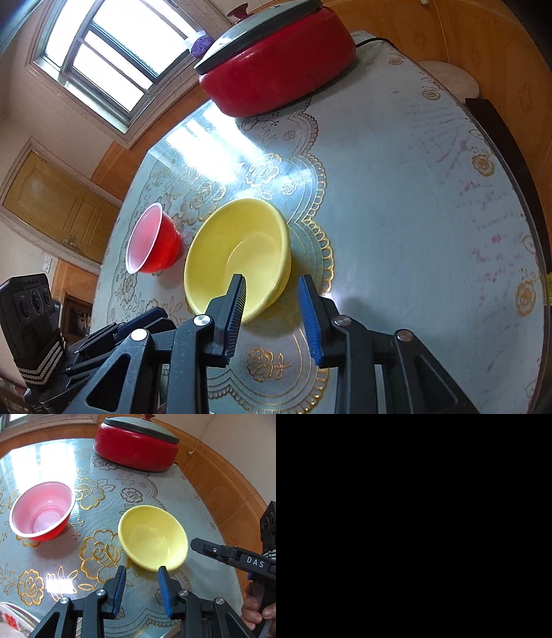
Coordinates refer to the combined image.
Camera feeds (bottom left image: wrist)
distance from camera to the yellow bowl at [153, 537], in inches? No need to be exact.
Answer:
9
Would you say the spot at pixel [42, 587] or the spot at pixel [211, 591] is farther from the camera?
Answer:
spot at pixel [211, 591]
Camera distance of the spot at pixel [240, 587], in inches? No need to be exact.
Answer:
9
How far does the spot at pixel [120, 533] lie from the point of view of this shot, in inches? No need to be exact.
Answer:
7
Compared with the spot at pixel [184, 600], is the spot at pixel [54, 510] closer to the camera?
Answer:
No.
The spot at pixel [236, 600] — depth, in inches? No need to be exact.
Answer:
8
